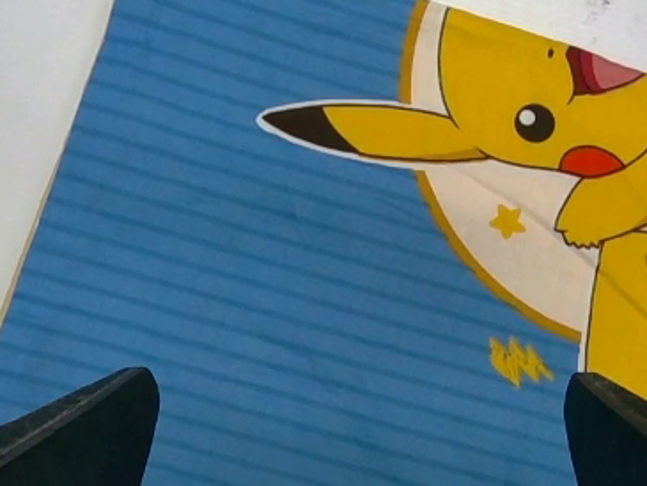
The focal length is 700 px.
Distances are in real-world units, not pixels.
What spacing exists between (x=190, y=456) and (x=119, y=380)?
0.189 meters

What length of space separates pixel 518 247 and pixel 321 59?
0.423ft

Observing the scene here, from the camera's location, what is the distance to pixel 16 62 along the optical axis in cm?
34.9

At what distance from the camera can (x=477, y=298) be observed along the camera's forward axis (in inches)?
12.49

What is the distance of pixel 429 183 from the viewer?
0.327 meters

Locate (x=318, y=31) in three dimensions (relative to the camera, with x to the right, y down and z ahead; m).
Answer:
(-0.002, -0.100, 0.341)

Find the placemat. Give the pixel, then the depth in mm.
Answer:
[323, 401], 312 mm

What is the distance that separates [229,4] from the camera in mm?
344

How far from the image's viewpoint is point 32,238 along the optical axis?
328mm

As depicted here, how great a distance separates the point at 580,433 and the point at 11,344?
265 millimetres

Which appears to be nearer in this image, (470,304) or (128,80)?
(470,304)

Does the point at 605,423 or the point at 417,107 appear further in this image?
the point at 417,107

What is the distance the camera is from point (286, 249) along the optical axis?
0.325m

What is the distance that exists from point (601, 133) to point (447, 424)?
15.7 cm

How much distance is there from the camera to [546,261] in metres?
0.318

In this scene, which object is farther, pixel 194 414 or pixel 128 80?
pixel 128 80

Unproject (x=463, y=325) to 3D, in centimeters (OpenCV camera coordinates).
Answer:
(6.5, 3.8, 31.5)

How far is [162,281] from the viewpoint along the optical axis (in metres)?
0.325
